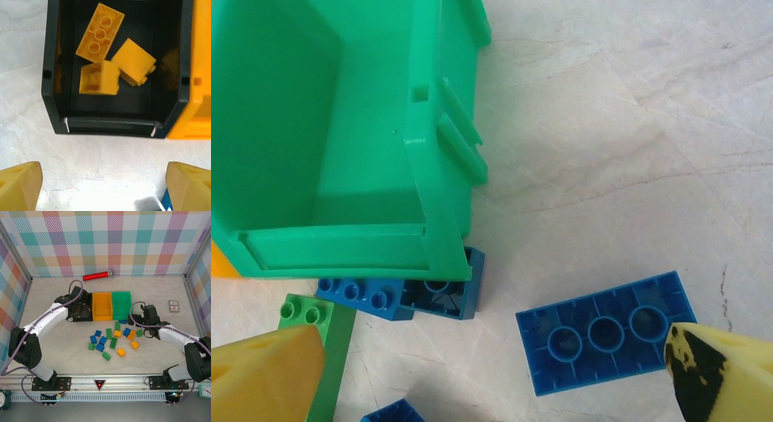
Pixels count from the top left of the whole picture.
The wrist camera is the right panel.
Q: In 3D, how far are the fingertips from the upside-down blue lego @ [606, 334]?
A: 61 mm.
